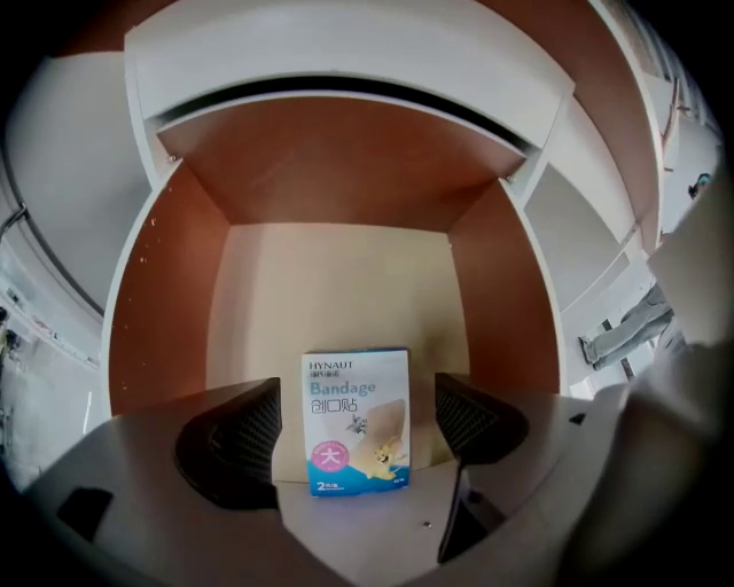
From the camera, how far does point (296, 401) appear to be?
0.455 feet

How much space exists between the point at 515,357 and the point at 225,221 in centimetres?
31.9

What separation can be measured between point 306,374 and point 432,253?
186mm

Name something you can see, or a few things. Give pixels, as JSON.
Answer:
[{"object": "bandage box", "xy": [354, 422]}]

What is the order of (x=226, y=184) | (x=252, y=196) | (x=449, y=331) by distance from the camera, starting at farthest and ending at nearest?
(x=449, y=331), (x=252, y=196), (x=226, y=184)

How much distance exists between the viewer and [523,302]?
108 millimetres

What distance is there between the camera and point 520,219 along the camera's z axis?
10.5cm

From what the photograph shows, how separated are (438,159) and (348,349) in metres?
0.181

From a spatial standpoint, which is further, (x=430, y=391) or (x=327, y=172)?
(x=430, y=391)

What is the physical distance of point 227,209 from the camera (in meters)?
0.146

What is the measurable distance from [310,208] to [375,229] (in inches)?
3.00

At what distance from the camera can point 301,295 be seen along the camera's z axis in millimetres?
163

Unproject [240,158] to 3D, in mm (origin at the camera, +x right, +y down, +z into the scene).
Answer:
(-99, -108, 98)

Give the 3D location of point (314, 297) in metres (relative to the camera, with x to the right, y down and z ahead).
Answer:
(-0.049, 0.003, 0.165)

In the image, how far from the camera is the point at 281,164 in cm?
11.3

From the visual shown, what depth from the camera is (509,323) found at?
4.80 inches

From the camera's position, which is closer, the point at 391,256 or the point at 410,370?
the point at 410,370

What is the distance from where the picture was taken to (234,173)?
0.110 meters
